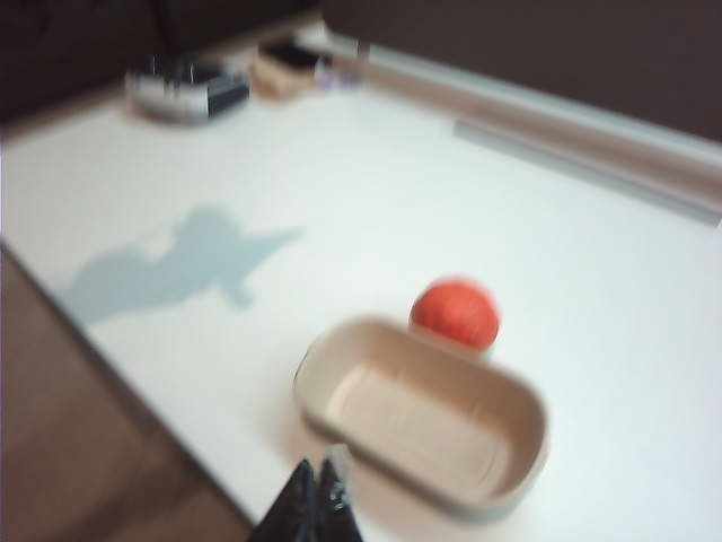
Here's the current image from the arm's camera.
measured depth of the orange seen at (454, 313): 16.5 inches
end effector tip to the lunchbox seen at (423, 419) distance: 13.3 inches
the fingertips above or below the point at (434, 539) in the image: above
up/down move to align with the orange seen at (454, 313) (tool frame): down 6.6 inches
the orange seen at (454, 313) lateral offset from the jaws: right 2.9 inches
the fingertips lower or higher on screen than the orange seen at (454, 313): lower
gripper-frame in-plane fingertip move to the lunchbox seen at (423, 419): right 2.0 inches and down 9.5 inches
